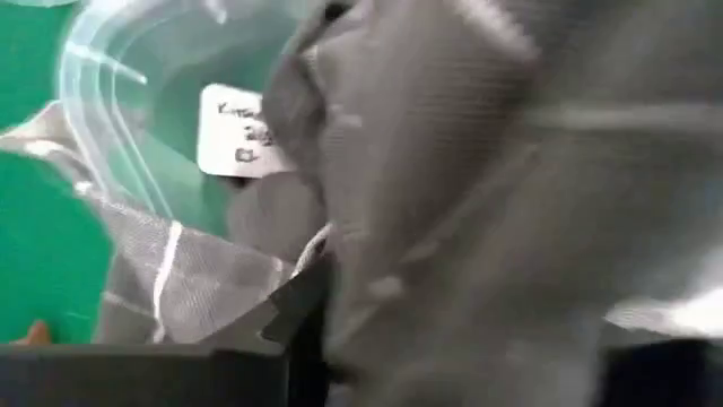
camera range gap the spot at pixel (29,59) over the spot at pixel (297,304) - 17 cm
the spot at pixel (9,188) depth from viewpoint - 24 cm
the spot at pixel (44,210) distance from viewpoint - 24 cm
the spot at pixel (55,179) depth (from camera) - 24 cm
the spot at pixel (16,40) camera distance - 24 cm
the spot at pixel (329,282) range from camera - 8 cm
